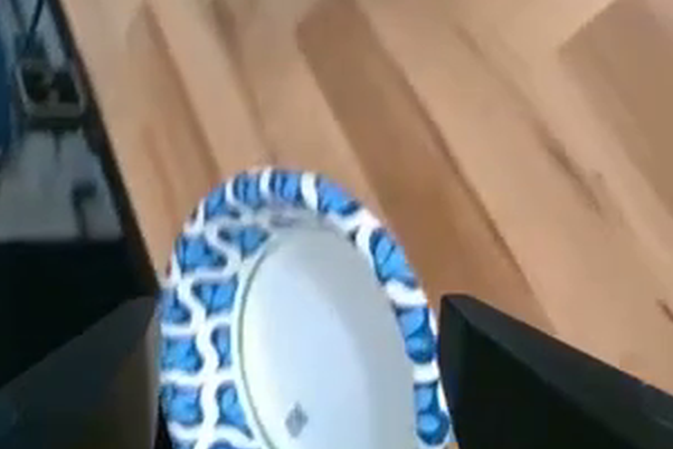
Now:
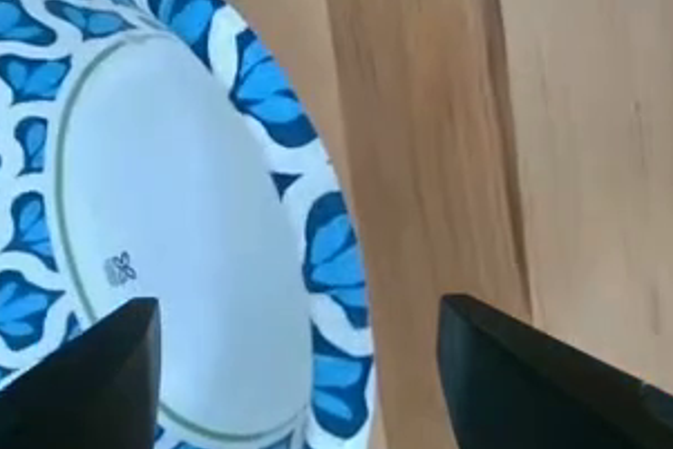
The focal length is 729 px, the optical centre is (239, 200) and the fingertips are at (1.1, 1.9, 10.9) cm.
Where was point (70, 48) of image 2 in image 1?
[235, 268]
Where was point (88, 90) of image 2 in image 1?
[250, 298]
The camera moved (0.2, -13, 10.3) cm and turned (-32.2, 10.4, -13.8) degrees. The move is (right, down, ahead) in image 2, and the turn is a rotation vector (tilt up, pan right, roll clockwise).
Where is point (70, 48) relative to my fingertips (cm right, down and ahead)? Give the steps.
Match in image 1: (235, 268)
Lens distortion: small
Without the rotation = (235, 268) rotated by (32.2, -10.4, 13.8) degrees = (127, -191)
Disparity in y = -191 − 48 = -239 px
Pixels from centre = -191 − 200 = -391 px
Depth = (focal length × move down − pixels from centre × move ahead) / disparity = (729 × (-13) − (-391) × 10.3) / (-239) = (-9477 − (-4027.3)) / (-239) = -5449.7 / (-239) = 22.8 cm
Right of the camera = (x − centre x) × depth / focal length = (70 − 239) × 22.8 / 729 = -5.3 cm
Down from the camera = (y − centre y) × depth / focal length = (48 − 200) × 22.8 / 729 = -4.8 cm
Offset = (right, down, depth) − fingertips = (-5.3, -4.8, 22.8) − (1.1, 1.9, 10.9) = (-6.4, -6.7, 11.9) cm
Between the fingers? no
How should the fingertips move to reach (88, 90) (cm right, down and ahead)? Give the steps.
Match in image 1: (250, 298)
Lens distortion: small
Without the rotation = (250, 298) rotated by (32.2, -10.4, 13.8) degrees = (137, -150)
Disparity in y = -150 − 90 = -240 px
Pixels from centre = -150 − 200 = -350 px
Depth = (focal length × move down − pixels from centre × move ahead) / disparity = (729 × (-13) − (-350) × 10.3) / (-240) = (-9477 − (-3605)) / (-240) = -5872 / (-240) = 24.5 cm
Right of the camera = (x − centre x) × depth / focal length = (88 − 239) × 24.5 / 729 = -5.1 cm
Down from the camera = (y − centre y) × depth / focal length = (90 − 200) × 24.5 / 729 = -3.7 cm
Offset = (right, down, depth) − fingertips = (-5.1, -3.7, 24.5) − (1.1, 1.9, 10.9) = (-6.2, -5.6, 13.6) cm
Between the fingers? no
